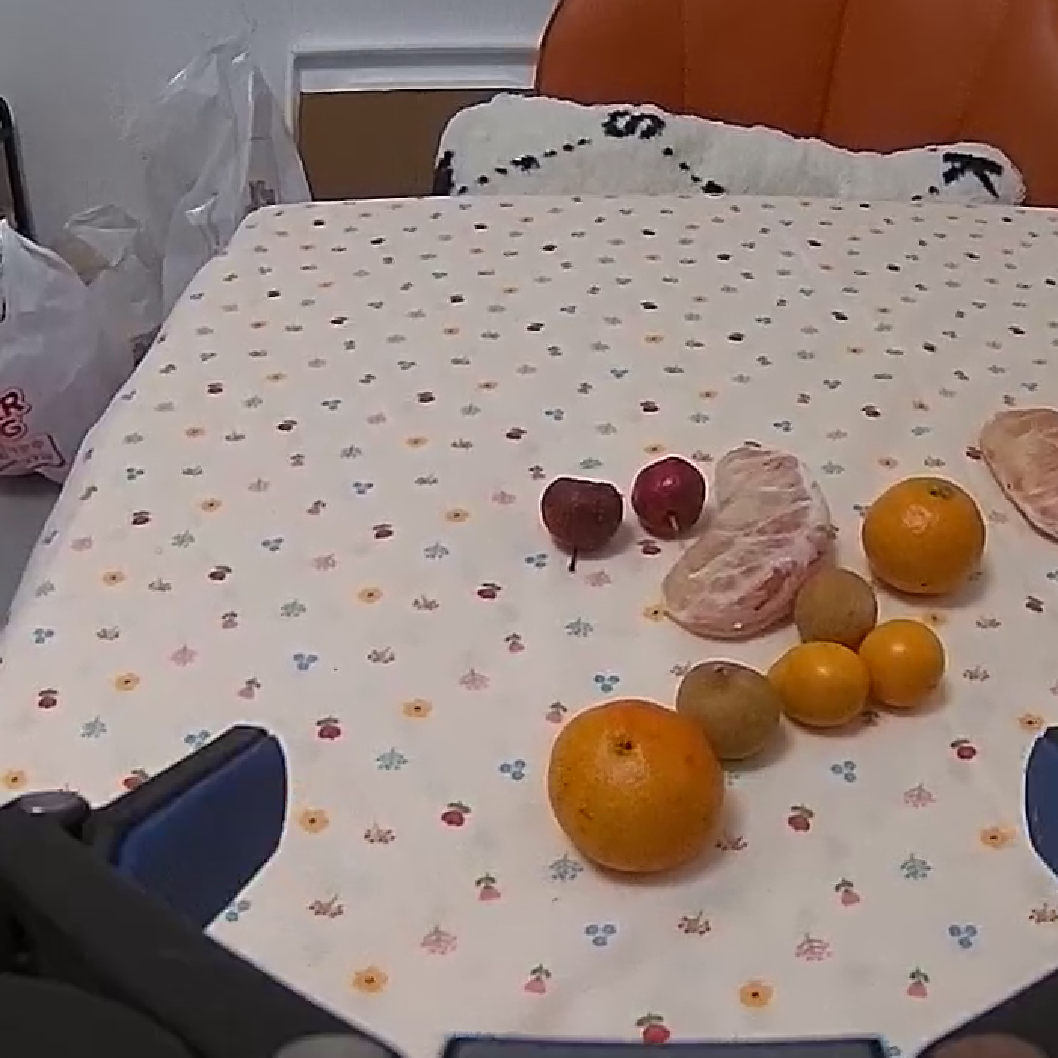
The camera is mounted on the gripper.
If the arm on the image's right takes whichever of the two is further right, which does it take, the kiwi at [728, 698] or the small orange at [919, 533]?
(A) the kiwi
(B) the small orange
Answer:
B
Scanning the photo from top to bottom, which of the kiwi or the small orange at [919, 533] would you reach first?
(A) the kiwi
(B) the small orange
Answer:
B
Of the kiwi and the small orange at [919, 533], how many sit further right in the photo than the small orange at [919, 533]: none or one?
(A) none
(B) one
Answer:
A
